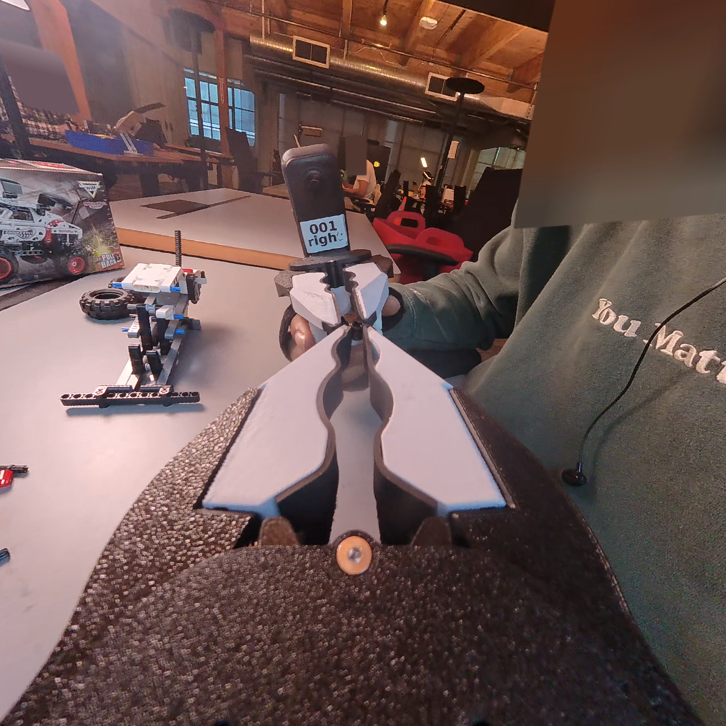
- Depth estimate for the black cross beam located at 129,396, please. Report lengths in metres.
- 0.267 metres.
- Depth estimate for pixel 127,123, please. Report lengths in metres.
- 2.651 metres.
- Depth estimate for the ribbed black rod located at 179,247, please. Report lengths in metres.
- 0.396 metres.
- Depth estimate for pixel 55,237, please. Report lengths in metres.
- 0.431 metres.
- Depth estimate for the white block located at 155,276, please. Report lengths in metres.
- 0.310 metres.
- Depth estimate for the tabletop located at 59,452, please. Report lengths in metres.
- 0.225 metres.
